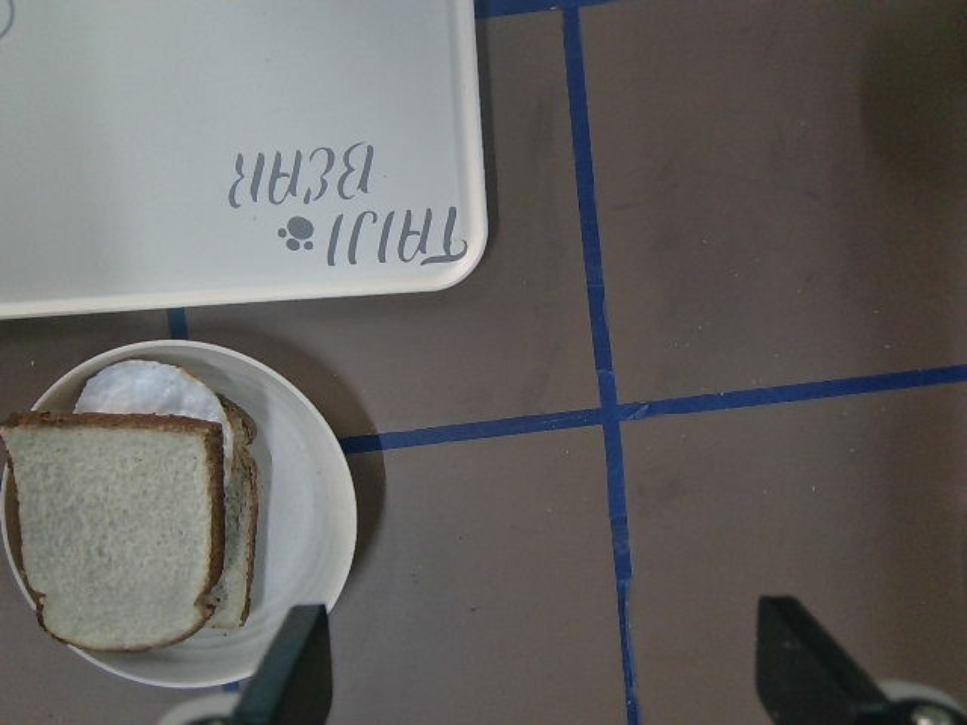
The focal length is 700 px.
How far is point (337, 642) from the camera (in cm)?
42.7
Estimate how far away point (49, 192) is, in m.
0.40
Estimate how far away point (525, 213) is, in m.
0.40
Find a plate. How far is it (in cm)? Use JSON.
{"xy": [307, 497], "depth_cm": 41.3}
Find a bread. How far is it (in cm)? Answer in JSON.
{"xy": [118, 491], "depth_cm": 37.4}
